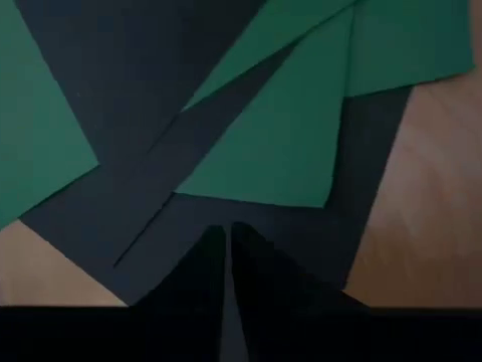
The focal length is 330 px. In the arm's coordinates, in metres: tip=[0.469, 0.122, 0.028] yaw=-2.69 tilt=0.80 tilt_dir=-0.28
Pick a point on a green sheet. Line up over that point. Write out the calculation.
Green sheet: at (268, 164)
Spot straight below the gripper: (260, 236)
Offset right in the image: about 0.005 m
Offset up in the image: about 0.029 m
Image right, in the arm's axes = (cos(yaw), sin(yaw)) = (cos(-2.69), sin(-2.69)) = (-0.900, -0.436)
Image up, in the arm's axes = (-sin(yaw), cos(yaw)) = (0.436, -0.900)
Move = offset right * image right + offset up * image up = 0.005 * (-0.900, -0.436) + 0.029 * (0.436, -0.900) = (0.008, -0.028) m
Goal = tip + move = (0.469, 0.122) + (0.008, -0.028) = (0.477, 0.094) m
Distance to move = sqrt(0.008^2 + (-0.028)^2) = 0.029 m
Lined up before the move (within 0.02 m)? 0.029 >= 0.02, so no
